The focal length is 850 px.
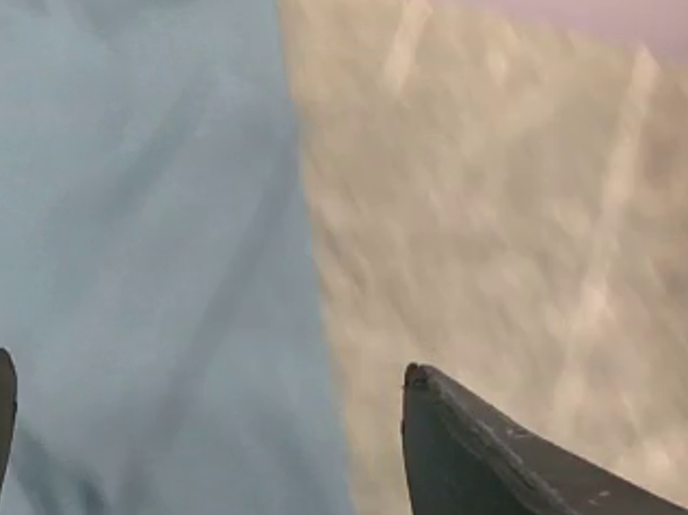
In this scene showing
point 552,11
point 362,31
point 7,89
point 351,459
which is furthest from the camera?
point 552,11

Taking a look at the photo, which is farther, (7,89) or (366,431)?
(366,431)

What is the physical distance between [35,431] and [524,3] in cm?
33.0

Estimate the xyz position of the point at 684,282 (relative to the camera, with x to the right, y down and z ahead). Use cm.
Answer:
(18.9, 1.4, 49.8)

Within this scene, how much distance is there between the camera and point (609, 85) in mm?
501

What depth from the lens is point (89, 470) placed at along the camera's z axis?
0.35m

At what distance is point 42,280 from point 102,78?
0.10 m

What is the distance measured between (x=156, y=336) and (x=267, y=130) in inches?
4.44

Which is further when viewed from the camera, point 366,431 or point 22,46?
point 366,431

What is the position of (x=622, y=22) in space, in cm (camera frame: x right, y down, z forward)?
(15.0, -12.8, 48.4)

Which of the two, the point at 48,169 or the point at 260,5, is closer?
the point at 48,169

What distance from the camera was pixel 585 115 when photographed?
49.0cm

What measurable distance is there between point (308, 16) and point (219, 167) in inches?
3.73

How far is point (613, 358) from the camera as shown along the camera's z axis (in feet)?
1.54

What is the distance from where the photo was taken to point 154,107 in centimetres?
38.6

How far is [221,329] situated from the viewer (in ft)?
1.25

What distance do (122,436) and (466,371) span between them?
0.571 feet

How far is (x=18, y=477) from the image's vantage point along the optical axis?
33.5 cm

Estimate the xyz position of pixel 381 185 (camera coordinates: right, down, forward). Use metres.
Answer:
(0.018, -0.036, 0.429)

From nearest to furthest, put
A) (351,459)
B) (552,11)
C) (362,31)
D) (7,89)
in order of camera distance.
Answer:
(7,89), (351,459), (362,31), (552,11)

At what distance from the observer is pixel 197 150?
15.41 inches

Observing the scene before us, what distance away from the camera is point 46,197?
1.178ft

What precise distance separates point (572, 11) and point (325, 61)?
0.14 m
